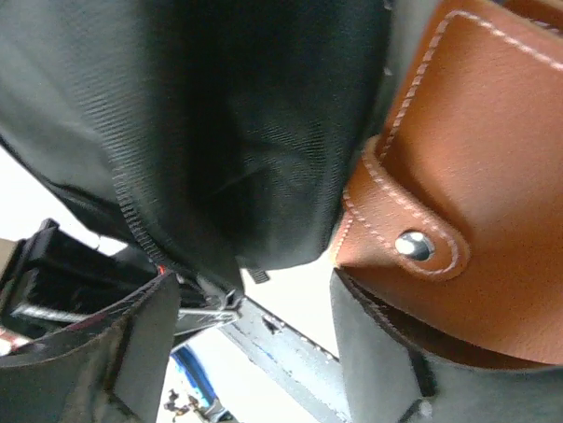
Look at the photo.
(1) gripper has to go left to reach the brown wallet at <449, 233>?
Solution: nope
